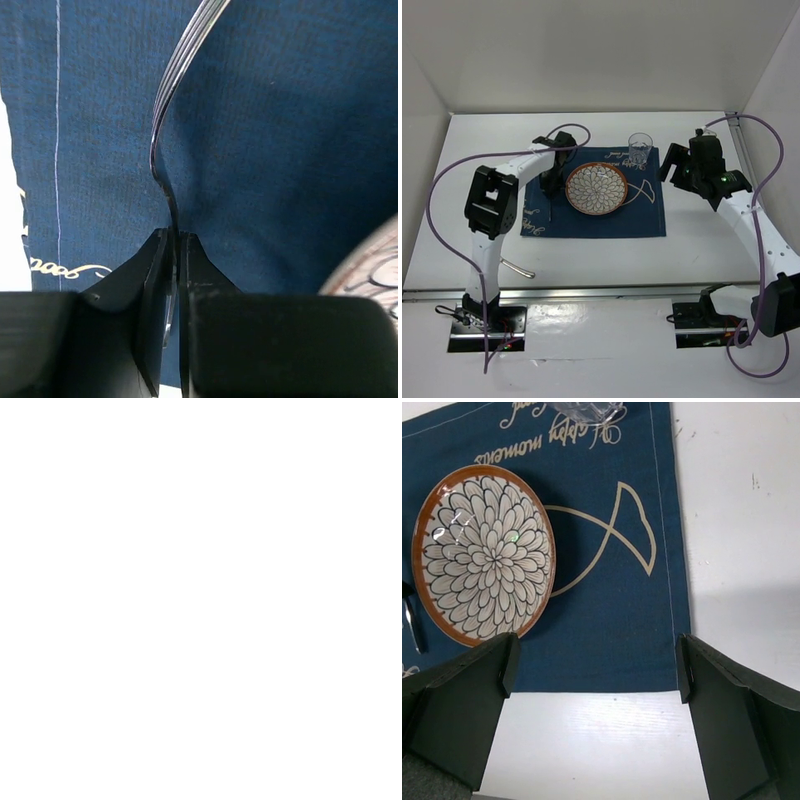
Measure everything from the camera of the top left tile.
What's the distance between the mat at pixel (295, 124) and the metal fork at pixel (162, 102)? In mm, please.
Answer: 49 millimetres
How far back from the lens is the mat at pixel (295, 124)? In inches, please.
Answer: 4.7 inches
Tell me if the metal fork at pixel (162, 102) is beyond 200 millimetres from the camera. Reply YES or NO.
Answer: NO
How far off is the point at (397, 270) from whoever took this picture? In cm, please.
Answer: 13.6 centimetres
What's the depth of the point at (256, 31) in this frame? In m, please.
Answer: 0.104 metres
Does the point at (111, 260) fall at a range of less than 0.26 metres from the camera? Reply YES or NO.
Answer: YES
